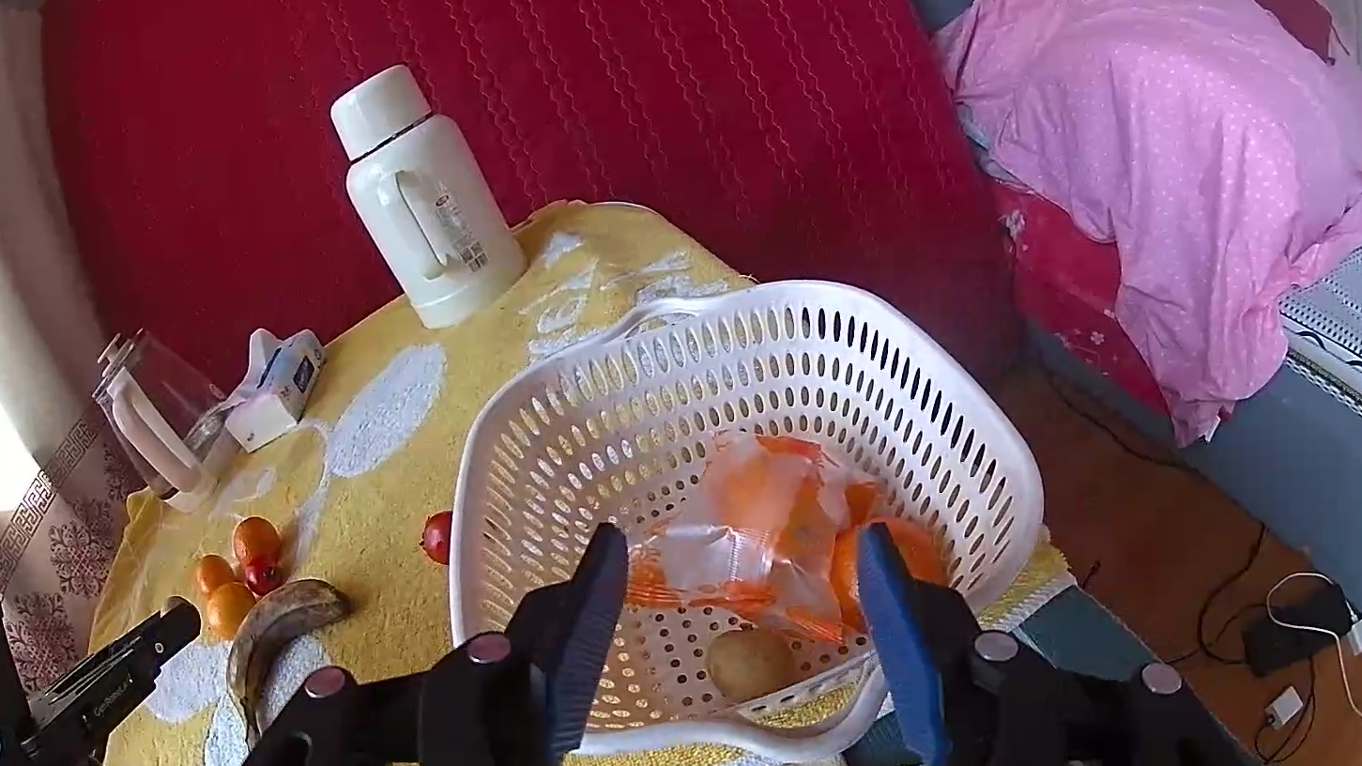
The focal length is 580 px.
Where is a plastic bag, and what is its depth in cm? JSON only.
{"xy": [745, 547], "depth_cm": 17.3}
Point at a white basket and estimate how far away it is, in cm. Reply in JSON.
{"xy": [600, 433], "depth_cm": 23.9}
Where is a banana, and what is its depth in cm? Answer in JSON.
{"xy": [302, 606], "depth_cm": 23.7}
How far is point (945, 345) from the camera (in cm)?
111.9
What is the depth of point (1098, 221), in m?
0.828
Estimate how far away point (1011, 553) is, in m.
0.123
